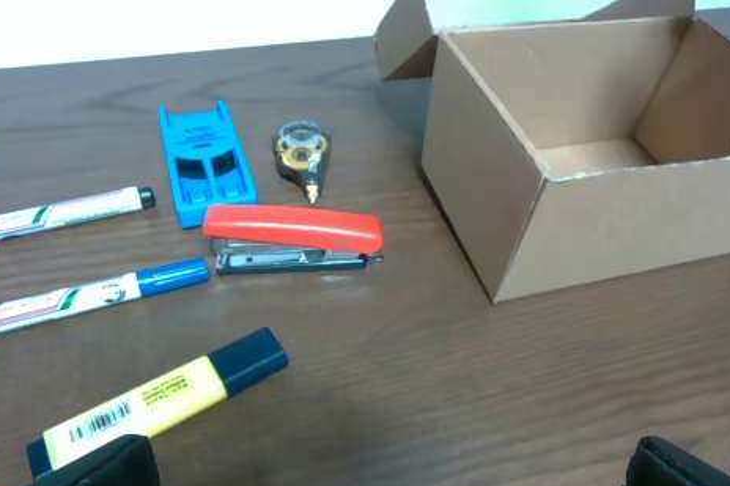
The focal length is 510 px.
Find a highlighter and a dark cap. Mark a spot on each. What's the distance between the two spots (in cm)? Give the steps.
Highlighter: pixel (175, 395), depth ≈ 23.6 cm
Dark cap: pixel (249, 359), depth ≈ 25.2 cm
Difference across the image ≈ 3.4 cm
Depth difference = 25.2 - 23.6 = 1.6 cm
Total distance = sqrt(difference across the image^2 + depth difference^2) = sqrt(3.4^2 + 1.6^2) = 3.8 cm
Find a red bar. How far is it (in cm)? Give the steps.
Position in the image: (318, 228)
Opposite edges: (206, 216), (381, 236)
Size in the image = sqrt((381 - 206)^2 + (236 - 216)^2) = 176 px
Real size ≈ 10.1 cm
Distance from the camera = focal length * real size / size in the image = 510 * 10.1 / 176 = 29.3 cm
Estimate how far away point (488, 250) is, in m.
0.30
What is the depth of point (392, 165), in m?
0.41
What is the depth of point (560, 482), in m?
0.23
